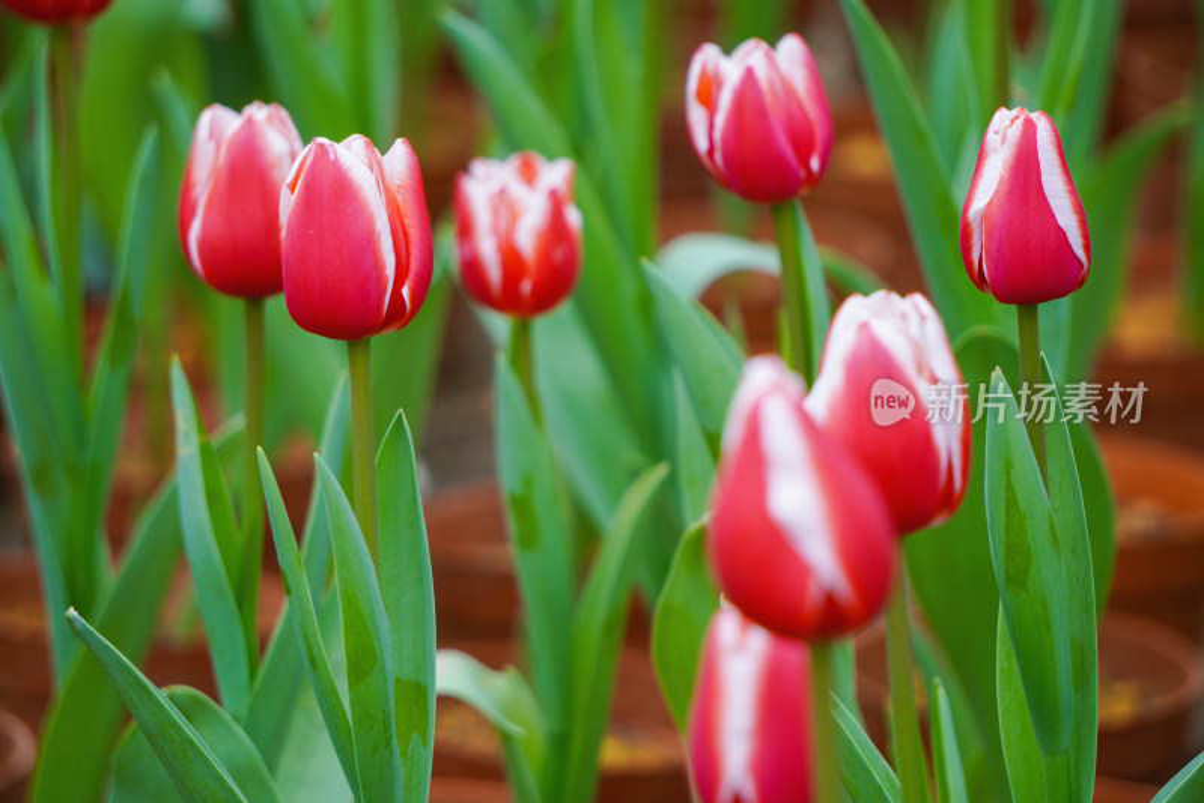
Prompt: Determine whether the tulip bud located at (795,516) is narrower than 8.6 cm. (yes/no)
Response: yes

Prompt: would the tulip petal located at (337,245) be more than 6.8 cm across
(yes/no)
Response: no

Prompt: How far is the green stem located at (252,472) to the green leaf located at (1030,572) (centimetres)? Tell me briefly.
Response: About 27.6 cm apart.

